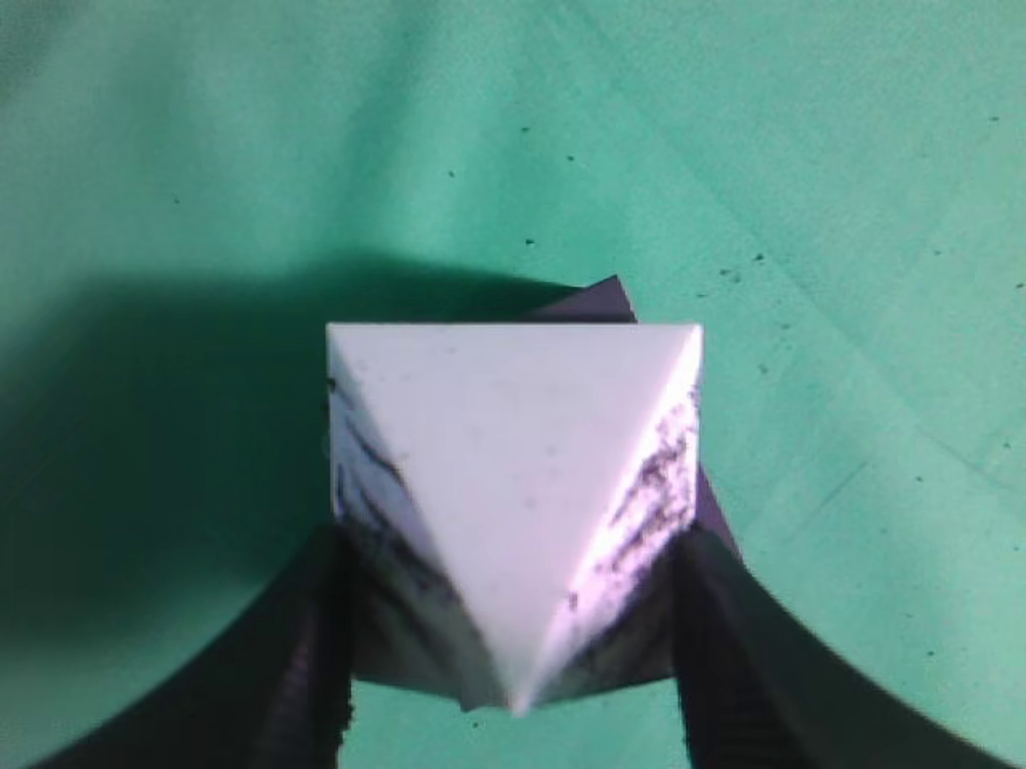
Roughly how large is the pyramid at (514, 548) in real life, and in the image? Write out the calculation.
Real size: about 5.0 cm
Endpoints: (514, 326), (514, 710)
Size in the image = 710 - 326 = 384 px
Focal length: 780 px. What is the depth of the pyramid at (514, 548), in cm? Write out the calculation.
Distance from the camera = focal length * real size / size in the image = 780 * 5.0 / 384 = 10.2 cm
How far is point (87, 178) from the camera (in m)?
0.193
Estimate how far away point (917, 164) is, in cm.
20.7
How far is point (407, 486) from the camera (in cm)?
10.1
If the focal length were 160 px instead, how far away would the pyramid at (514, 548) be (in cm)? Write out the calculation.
Distance from the camera = focal length * real size / size in the image = 160 * 5.0 / 384 = 2.1 cm
